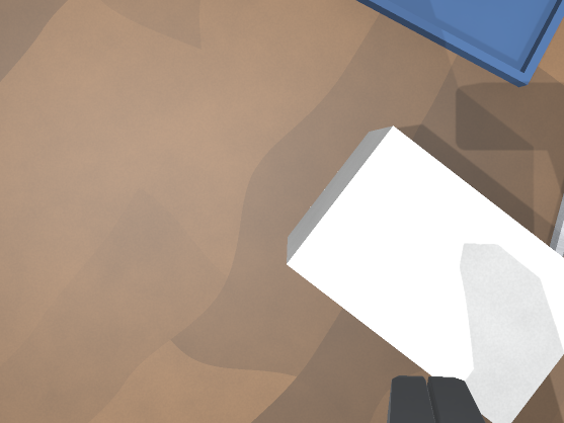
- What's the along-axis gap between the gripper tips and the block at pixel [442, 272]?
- Around 0.103 m
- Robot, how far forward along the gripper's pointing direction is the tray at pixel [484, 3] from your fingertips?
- Around 0.209 m
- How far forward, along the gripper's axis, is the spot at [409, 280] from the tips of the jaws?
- Around 0.101 m
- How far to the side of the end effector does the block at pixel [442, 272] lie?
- Right by 0.025 m
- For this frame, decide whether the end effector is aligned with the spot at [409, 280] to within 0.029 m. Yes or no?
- No
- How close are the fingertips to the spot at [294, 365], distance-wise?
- Around 0.195 m
